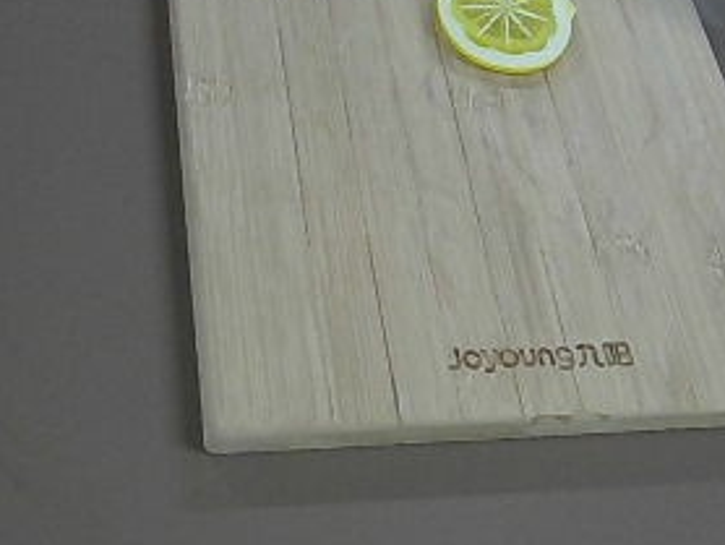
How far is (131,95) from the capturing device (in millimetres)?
478

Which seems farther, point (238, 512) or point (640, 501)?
point (640, 501)

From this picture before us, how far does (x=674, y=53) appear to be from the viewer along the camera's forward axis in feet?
1.737

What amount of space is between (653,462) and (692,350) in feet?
0.145

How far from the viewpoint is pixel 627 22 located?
533 mm

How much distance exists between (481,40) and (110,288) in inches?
7.29

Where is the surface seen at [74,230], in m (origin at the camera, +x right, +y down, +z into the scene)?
(-0.105, -0.015, 0.439)

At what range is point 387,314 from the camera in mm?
427

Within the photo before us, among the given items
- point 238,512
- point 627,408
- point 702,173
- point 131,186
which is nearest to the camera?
point 238,512

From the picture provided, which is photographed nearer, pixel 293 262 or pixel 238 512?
pixel 238 512

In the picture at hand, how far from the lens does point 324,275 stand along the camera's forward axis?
0.430 m

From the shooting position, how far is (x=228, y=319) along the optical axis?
0.413 metres

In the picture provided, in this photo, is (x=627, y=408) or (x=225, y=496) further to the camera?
(x=627, y=408)

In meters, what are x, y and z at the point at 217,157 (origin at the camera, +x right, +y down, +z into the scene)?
(-0.054, -0.043, 0.449)

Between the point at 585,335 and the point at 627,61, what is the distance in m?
0.144

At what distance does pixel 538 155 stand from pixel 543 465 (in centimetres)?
12.8

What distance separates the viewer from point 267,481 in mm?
402

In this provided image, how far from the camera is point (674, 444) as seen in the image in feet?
1.448

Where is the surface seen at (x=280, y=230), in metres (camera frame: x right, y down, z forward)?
(-0.030, -0.015, 0.437)

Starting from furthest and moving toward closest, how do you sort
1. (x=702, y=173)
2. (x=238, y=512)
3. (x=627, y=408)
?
(x=702, y=173), (x=627, y=408), (x=238, y=512)

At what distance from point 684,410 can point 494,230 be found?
0.314ft

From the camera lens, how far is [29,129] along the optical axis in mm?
459

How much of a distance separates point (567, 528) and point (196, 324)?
0.145m
